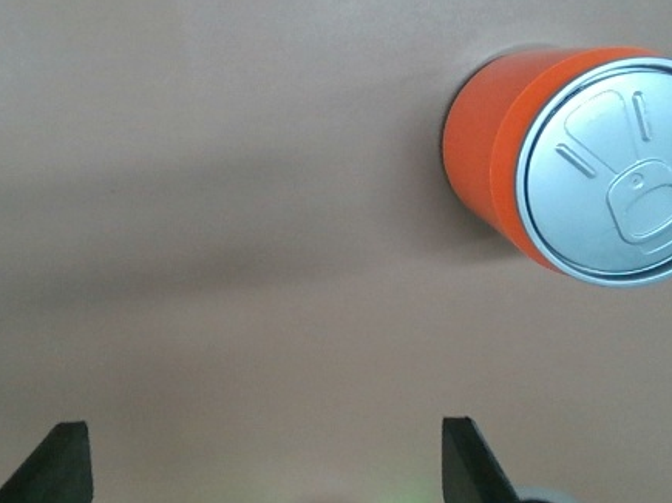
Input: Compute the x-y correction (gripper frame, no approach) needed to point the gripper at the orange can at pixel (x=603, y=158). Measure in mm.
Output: right: 223 mm / up: 67 mm
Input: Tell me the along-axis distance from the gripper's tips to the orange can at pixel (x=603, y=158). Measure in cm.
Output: ~26.4 cm
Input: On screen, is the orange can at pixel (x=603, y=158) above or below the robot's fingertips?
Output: above
